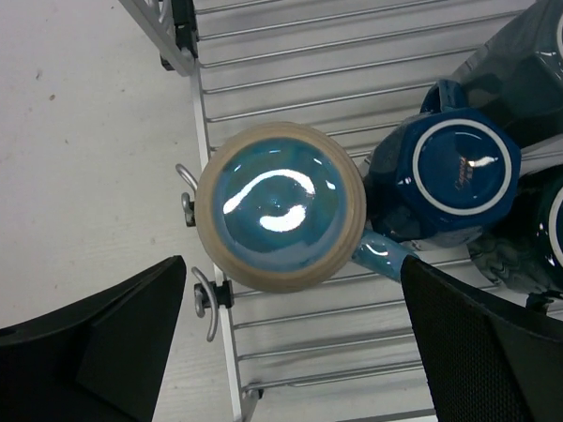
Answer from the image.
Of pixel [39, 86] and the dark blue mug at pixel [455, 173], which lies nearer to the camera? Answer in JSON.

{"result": "dark blue mug at pixel [455, 173]"}

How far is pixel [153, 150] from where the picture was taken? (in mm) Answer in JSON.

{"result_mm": 348}

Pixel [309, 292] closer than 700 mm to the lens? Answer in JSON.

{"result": true}

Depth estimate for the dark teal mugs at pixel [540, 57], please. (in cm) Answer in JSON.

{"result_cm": 17.7}

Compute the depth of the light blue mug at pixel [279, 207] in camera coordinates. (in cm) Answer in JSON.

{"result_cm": 17.1}

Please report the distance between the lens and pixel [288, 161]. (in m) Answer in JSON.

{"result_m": 0.173}

